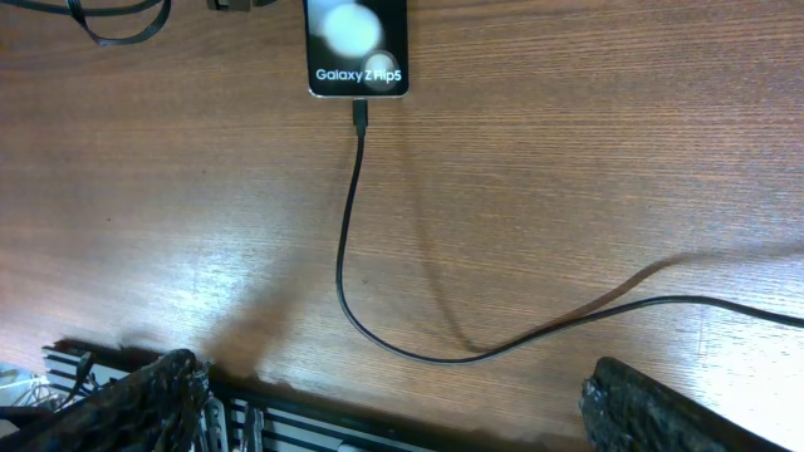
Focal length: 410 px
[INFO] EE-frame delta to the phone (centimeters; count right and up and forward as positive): (-3.2, 8.0, 24.8)
